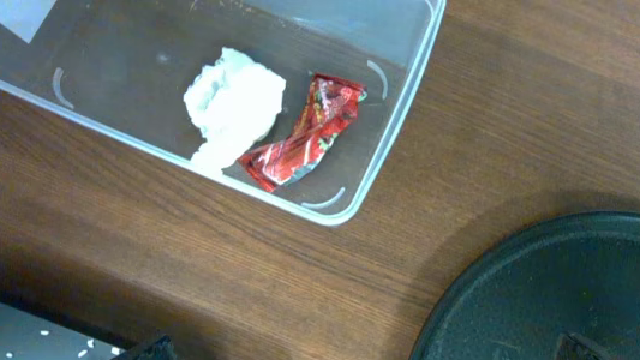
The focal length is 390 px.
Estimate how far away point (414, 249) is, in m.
0.327
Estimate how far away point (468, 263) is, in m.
0.327
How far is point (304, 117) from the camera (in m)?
0.318
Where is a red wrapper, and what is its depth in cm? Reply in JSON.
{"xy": [277, 162], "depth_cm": 29.8}
